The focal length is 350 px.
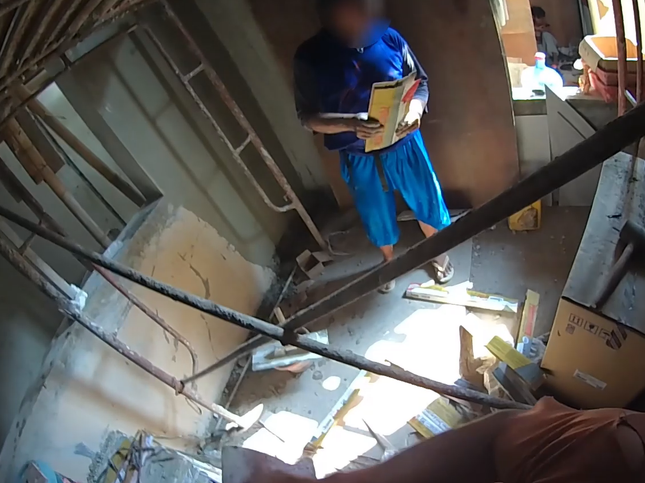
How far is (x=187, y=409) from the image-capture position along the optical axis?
4.995 ft

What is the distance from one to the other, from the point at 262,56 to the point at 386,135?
109.7 cm

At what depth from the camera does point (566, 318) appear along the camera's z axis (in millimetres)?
759

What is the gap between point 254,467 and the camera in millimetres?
397

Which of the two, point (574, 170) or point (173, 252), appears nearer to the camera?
point (574, 170)

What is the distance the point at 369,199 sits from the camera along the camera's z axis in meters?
1.522

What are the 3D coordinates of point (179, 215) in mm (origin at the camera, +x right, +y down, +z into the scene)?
(-697, -136, 1622)

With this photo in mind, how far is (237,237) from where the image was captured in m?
1.959

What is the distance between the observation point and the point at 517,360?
1.108m

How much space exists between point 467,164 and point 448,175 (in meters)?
0.166

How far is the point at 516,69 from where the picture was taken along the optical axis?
2433mm

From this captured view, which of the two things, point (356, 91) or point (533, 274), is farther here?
point (533, 274)

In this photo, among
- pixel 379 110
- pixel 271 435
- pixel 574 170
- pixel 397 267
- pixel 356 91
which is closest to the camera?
pixel 574 170

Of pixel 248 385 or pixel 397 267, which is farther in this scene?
pixel 248 385

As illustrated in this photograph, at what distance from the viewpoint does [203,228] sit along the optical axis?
69.37 inches

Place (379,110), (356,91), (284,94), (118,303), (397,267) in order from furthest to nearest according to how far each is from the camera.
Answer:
(284,94) > (118,303) > (356,91) > (379,110) > (397,267)

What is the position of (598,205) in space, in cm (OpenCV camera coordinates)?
(84.1, -13.7, 83.3)

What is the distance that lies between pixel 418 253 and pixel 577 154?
17.9 centimetres

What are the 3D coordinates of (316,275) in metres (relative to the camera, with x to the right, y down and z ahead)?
(-0.034, 0.205, 2.109)

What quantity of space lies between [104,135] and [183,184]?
48.1 centimetres

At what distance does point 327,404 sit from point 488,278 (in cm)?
100.9

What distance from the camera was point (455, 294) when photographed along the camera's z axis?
1642mm

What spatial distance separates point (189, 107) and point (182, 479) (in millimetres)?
1565
